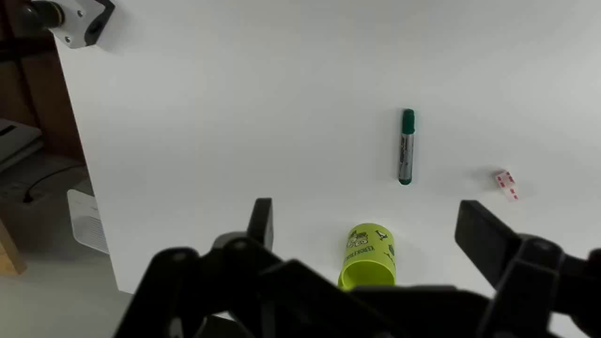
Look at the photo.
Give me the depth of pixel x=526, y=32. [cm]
42.4 cm from the camera.
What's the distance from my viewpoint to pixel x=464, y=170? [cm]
Looks like 52.6 cm.
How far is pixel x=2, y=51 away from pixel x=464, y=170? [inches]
Straight line: 80.9 in.
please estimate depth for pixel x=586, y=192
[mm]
Estimated at 501 mm.
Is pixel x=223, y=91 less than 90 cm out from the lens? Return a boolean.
true
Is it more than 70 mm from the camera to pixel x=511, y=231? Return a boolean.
true
